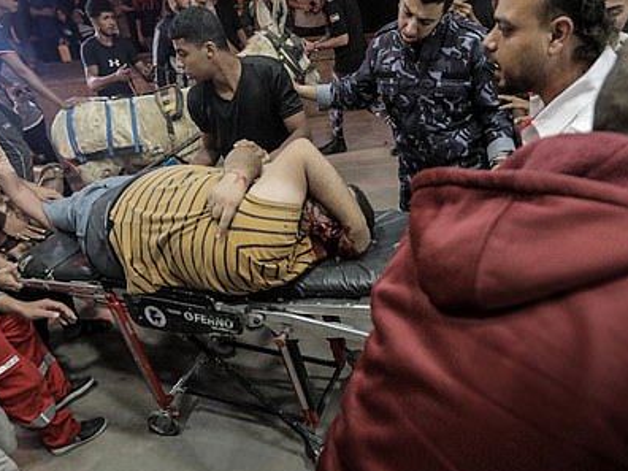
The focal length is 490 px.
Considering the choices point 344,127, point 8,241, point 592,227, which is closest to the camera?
point 592,227

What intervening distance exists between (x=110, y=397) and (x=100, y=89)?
10.5 ft

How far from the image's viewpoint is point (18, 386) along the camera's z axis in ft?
7.70

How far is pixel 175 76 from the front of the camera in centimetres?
517

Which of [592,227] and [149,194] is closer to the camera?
[592,227]

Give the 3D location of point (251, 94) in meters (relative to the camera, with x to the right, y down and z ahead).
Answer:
(-0.36, -0.79, 2.84)

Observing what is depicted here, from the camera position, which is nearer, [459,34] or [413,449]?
[413,449]

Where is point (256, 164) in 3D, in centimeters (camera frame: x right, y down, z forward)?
(-26, -31, 219)

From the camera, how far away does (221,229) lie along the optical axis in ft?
6.38

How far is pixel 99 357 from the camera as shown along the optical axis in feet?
10.6

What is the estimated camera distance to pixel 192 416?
105 inches

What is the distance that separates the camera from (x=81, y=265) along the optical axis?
2447mm

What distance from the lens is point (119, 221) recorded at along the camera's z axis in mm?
2198

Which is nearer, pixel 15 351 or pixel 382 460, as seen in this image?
pixel 382 460

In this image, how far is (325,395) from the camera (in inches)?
92.5

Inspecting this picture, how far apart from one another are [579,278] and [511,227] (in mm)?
99

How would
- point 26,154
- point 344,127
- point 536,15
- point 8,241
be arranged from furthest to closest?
point 344,127
point 26,154
point 8,241
point 536,15

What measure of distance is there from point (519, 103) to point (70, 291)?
99.8 inches

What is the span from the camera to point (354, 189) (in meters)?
2.23

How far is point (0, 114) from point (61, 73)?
26.5ft

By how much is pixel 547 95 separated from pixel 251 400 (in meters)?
2.05

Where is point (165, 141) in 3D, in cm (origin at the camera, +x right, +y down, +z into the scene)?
(-105, -65, 348)

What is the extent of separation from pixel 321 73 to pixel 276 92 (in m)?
4.05
